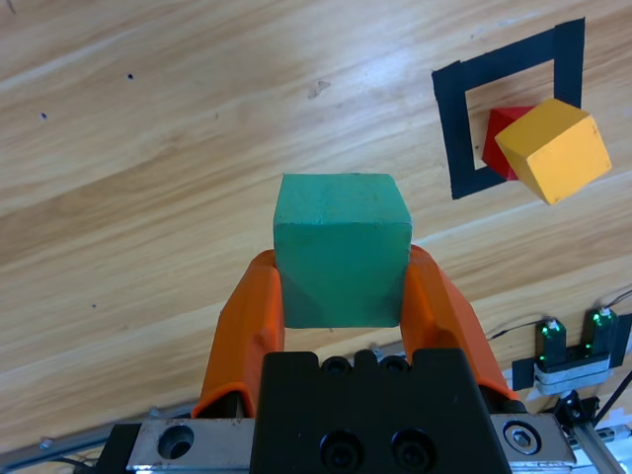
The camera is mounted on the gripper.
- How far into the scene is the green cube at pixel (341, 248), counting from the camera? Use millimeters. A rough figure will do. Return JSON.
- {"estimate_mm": 116}
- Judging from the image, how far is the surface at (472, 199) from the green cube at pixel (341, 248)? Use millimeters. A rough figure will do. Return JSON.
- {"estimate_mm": 237}
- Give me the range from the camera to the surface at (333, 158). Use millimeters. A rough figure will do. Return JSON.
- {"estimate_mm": 290}
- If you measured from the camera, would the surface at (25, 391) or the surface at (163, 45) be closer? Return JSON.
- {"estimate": "surface at (163, 45)"}
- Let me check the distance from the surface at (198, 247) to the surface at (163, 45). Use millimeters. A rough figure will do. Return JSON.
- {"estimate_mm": 151}
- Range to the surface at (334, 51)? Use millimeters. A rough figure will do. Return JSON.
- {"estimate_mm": 251}
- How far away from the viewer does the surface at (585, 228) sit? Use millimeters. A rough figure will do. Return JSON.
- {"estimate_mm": 341}
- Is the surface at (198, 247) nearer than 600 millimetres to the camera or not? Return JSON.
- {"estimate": true}
